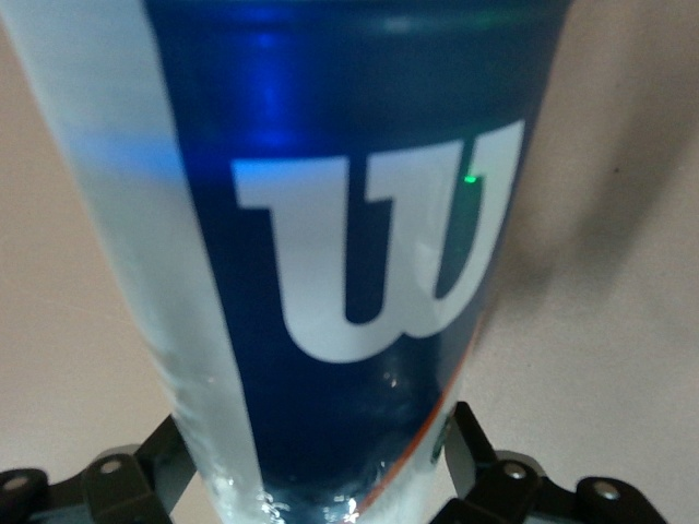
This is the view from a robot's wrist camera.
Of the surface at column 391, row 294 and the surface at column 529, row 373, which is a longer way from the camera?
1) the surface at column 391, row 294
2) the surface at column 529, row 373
2)
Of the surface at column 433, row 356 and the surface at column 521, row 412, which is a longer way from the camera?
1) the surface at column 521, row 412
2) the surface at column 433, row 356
1)
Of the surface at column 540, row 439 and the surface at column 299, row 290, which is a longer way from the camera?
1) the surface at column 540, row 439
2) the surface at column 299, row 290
1)
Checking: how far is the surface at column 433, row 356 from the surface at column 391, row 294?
1.0 inches.
